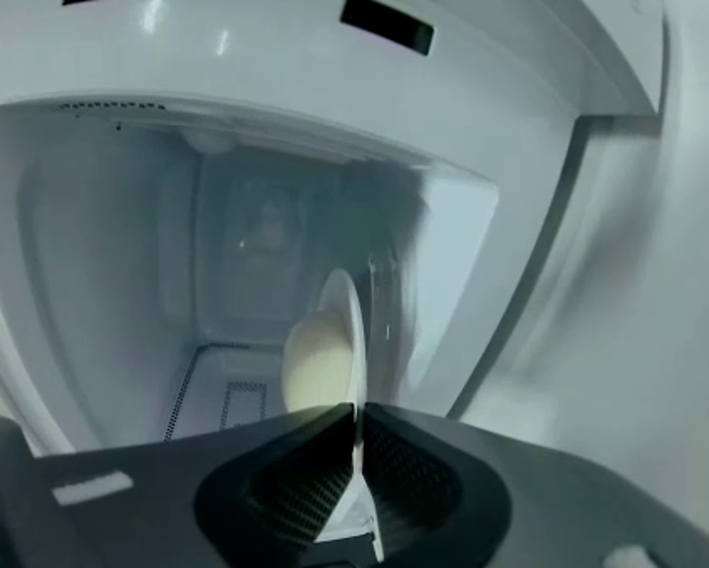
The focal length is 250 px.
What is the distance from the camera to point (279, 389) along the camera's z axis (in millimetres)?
343

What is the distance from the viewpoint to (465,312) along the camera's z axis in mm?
95

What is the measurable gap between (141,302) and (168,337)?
0.245ft

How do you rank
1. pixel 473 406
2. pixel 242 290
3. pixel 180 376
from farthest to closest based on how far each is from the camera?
pixel 242 290 > pixel 180 376 > pixel 473 406

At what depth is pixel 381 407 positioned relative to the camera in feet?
0.319

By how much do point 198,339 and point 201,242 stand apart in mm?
147

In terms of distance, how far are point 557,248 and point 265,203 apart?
305mm

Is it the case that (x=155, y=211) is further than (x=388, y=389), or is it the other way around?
(x=155, y=211)

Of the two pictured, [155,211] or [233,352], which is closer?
[155,211]

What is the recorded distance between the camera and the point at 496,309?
0.098 m

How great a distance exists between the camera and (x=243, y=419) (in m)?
0.289

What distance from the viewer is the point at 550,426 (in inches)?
3.33

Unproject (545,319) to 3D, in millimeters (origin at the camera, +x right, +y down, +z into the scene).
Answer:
(87, 16, 97)

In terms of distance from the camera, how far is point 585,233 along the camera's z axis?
82 mm

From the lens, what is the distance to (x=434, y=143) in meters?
0.062

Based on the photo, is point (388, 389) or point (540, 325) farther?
point (388, 389)

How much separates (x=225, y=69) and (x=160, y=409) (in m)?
0.307

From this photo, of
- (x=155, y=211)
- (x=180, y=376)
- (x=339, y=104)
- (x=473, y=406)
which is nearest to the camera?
(x=339, y=104)

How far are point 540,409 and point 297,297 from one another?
1.070ft

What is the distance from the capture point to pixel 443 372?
10.8 cm

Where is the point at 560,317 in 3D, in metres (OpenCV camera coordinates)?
(0.090, 0.015, 0.090)

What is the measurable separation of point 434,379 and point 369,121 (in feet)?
0.347

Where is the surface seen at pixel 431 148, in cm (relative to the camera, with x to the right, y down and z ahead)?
(2.1, -3.7, 6.3)
